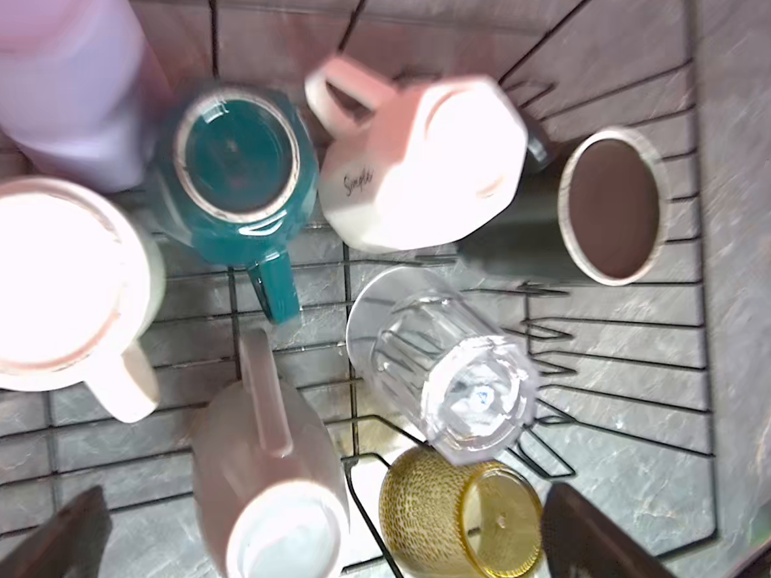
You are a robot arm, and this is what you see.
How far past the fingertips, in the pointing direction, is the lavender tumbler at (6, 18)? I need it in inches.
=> ~3.6 inches
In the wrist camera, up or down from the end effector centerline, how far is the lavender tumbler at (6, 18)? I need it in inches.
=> 3.5 inches up
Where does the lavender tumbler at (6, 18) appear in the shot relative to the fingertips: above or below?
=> Above
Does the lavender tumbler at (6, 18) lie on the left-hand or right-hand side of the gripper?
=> Left
